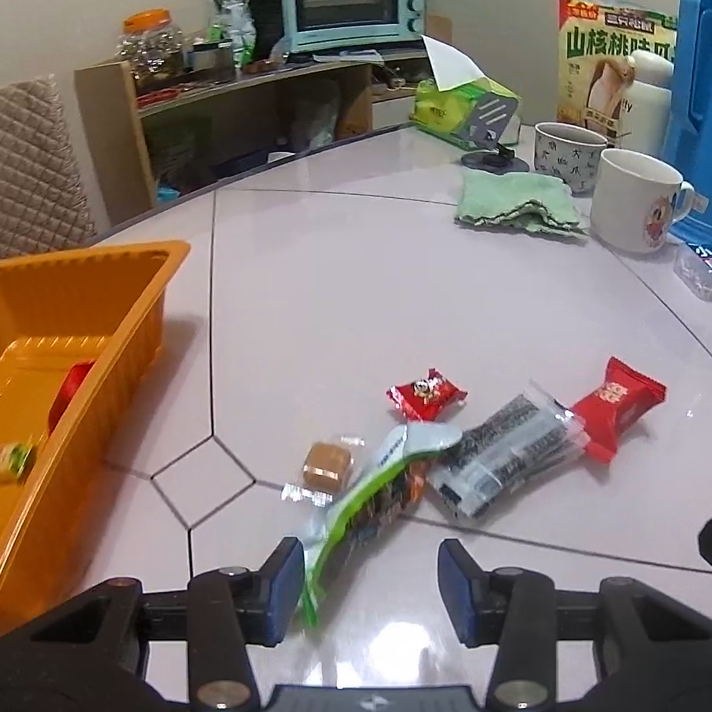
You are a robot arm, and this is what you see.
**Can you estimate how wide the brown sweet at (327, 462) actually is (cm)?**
Approx. 2.3 cm.

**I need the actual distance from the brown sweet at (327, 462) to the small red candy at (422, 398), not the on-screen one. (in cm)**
Approx. 6.7 cm.

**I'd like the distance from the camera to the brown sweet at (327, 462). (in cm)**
Approx. 25.7 cm.

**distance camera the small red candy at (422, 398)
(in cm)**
Approx. 28.5 cm.

